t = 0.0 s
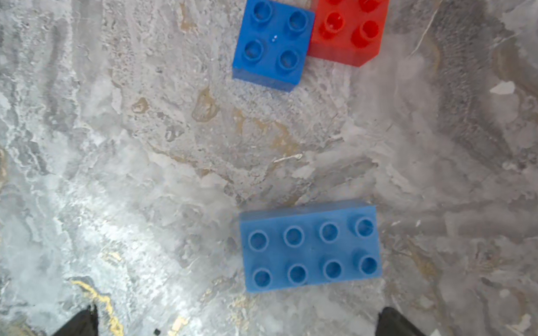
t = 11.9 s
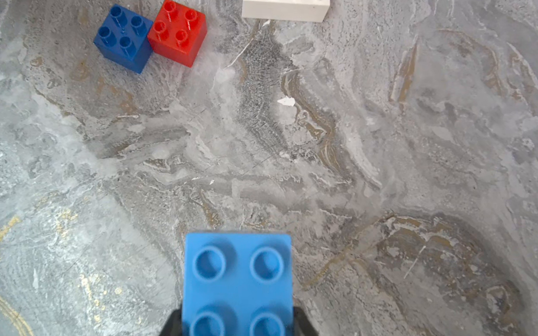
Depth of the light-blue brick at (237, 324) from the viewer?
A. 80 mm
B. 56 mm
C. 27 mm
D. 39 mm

A

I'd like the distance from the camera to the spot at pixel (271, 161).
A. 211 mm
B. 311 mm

A

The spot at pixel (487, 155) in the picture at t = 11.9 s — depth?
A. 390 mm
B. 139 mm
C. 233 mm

C

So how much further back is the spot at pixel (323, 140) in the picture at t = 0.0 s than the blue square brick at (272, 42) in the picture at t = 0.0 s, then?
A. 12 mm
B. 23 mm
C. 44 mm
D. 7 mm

B

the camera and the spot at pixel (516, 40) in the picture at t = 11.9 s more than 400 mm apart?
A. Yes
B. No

B

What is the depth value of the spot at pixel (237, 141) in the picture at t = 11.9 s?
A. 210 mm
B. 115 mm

A

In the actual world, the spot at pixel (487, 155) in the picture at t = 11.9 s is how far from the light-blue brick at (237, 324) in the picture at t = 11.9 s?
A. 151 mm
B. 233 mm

B

